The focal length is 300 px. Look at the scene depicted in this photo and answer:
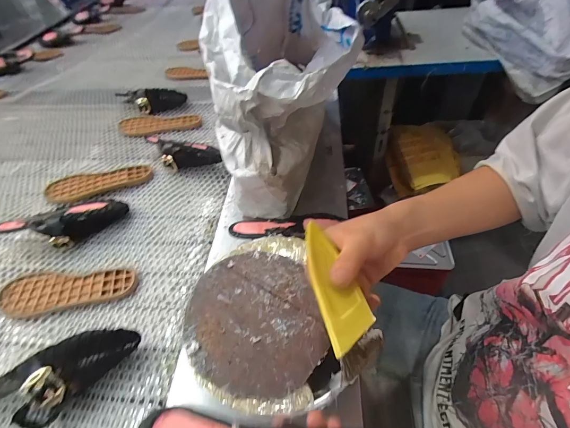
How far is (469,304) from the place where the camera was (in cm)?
45.6

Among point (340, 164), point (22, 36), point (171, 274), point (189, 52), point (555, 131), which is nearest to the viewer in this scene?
point (555, 131)

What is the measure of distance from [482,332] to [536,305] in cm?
12.9

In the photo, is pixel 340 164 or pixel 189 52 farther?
pixel 189 52

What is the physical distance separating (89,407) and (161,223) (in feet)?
1.024

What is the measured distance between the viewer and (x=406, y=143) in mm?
1234

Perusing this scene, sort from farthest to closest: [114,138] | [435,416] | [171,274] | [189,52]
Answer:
1. [189,52]
2. [114,138]
3. [171,274]
4. [435,416]

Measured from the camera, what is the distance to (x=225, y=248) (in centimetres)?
52.5

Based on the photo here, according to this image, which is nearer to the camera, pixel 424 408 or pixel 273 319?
pixel 273 319

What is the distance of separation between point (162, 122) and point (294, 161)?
51.5 cm

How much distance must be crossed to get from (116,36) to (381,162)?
4.139ft

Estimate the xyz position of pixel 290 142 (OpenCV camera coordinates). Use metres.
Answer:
(0.010, -0.122, 0.504)

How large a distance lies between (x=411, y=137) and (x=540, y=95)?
18.34 inches

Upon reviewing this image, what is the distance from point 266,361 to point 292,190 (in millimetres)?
283

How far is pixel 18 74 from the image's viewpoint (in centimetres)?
103.5

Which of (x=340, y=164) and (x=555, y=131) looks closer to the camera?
(x=555, y=131)

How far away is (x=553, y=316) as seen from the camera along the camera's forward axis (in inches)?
9.71

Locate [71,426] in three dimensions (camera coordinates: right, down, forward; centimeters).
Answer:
(-27.5, 27.4, 38.8)

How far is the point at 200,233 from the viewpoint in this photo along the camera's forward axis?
57.7 cm

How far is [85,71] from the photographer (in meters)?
1.070

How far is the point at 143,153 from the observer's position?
759 millimetres

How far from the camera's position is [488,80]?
4.300 feet

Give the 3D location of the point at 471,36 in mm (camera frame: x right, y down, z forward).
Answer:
(617, -588, 971)
